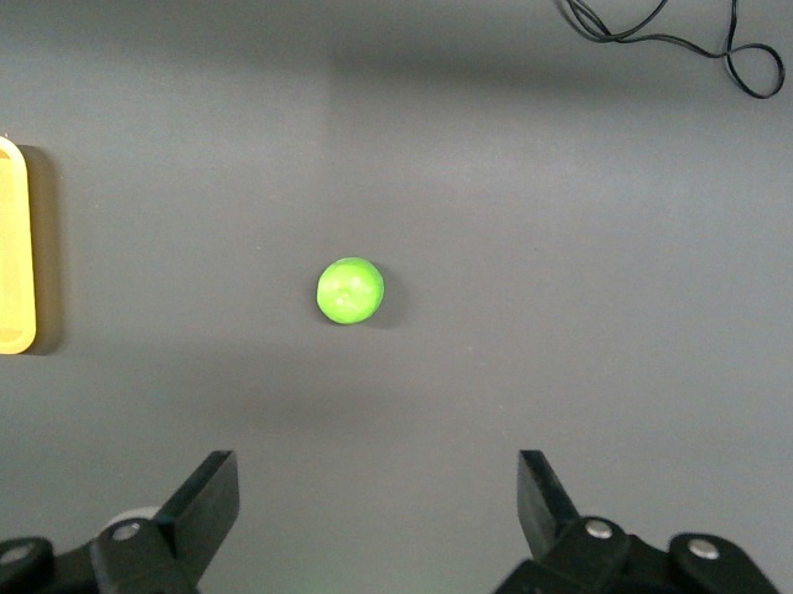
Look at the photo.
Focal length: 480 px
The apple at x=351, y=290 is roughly 3.1 inches across.
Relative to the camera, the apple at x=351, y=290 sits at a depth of 21.0 inches.
